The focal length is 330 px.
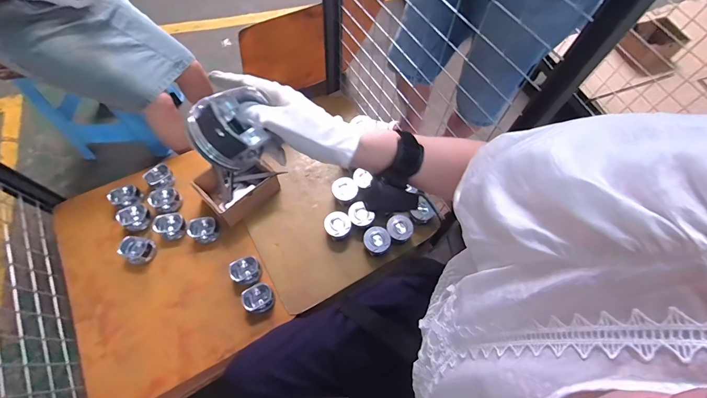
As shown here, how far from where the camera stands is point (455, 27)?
59.0 centimetres

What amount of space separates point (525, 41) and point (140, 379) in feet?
3.531

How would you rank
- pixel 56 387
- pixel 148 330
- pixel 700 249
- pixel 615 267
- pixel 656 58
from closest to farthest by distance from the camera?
1. pixel 700 249
2. pixel 615 267
3. pixel 56 387
4. pixel 148 330
5. pixel 656 58

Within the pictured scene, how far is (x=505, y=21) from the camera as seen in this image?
1.624ft

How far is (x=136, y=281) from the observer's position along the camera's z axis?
35.42 inches

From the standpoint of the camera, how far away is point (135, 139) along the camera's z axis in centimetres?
122.2

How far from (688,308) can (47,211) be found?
1325 millimetres

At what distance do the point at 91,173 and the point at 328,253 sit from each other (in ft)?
3.534

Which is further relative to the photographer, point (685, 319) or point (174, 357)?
point (174, 357)

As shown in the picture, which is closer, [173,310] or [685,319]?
[685,319]

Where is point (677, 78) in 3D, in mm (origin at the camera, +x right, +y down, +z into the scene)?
(954, -354, 966)

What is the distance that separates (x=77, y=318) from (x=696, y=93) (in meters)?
1.827

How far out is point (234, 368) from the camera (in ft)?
1.879

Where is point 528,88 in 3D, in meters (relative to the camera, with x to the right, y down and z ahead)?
(0.275, -0.173, 0.514)

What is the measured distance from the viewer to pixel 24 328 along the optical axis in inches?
28.09

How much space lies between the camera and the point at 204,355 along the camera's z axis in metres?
0.817

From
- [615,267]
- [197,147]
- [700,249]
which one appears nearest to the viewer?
[700,249]

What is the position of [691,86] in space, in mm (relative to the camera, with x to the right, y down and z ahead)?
(981, -326, 953)

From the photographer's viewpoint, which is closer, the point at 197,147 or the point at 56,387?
the point at 197,147

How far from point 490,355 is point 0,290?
97.3cm

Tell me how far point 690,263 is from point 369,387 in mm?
522

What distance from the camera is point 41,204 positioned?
0.943 meters

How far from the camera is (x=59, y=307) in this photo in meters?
0.833
